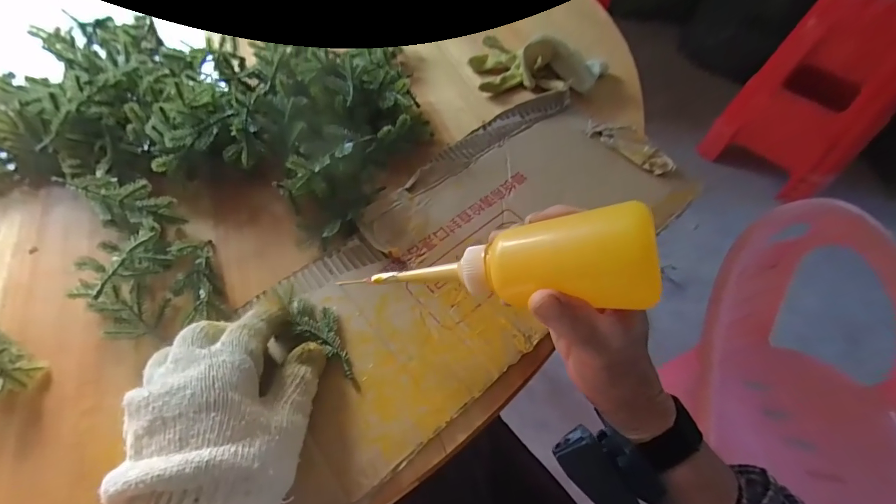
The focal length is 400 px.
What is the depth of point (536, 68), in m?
0.44
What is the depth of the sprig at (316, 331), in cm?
29.8
